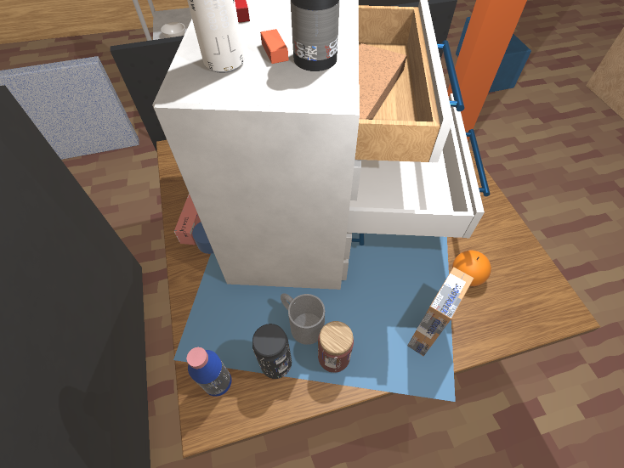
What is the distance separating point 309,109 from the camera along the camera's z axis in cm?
46.2

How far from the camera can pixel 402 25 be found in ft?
2.21

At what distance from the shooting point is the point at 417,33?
2.007 ft

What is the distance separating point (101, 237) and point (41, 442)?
0.66m

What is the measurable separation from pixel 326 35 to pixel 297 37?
3.7 cm

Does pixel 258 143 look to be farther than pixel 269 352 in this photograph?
No

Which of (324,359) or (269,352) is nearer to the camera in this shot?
(269,352)

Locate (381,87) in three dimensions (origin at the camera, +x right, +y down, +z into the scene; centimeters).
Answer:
(10.4, -21.8, 58.2)

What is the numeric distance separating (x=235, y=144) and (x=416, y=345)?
0.49 m

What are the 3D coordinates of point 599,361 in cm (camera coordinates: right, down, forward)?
(100.8, 44.8, 133.0)

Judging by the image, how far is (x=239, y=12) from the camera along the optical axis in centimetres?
56.7

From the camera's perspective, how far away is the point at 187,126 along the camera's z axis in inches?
19.17

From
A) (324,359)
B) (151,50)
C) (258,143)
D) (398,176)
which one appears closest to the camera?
(258,143)

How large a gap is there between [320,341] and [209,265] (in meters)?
0.34

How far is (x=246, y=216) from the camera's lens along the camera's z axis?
2.076ft

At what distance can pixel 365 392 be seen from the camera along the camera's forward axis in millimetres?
706

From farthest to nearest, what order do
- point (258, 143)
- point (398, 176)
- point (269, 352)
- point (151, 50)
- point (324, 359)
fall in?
point (151, 50), point (398, 176), point (324, 359), point (269, 352), point (258, 143)

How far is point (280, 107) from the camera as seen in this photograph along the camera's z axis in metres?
0.47

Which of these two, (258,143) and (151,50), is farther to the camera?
(151,50)

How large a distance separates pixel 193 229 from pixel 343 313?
14.98 inches

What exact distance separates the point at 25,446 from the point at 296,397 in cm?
47.1

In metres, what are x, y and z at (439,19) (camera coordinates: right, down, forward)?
(0.340, -0.570, 1.033)

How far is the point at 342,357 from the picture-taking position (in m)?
0.65
